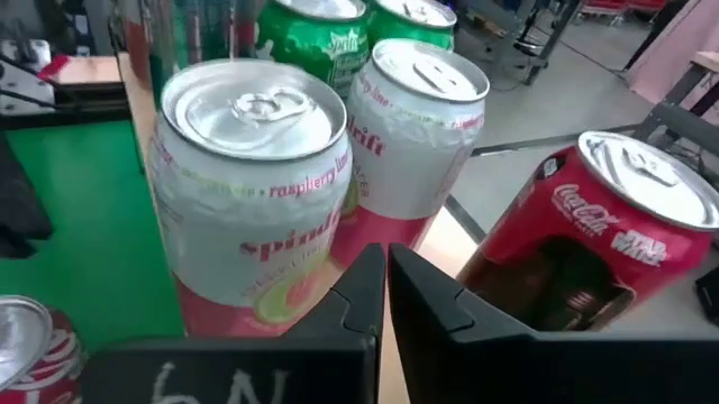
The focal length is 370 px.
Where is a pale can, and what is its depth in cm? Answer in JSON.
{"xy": [251, 153], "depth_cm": 9.6}
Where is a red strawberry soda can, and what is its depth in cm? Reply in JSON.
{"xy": [41, 348], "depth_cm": 18.0}
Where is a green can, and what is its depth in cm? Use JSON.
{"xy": [312, 29], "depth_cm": 18.2}
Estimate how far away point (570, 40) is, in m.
4.33
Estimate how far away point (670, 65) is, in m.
3.41
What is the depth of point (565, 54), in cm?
413.8
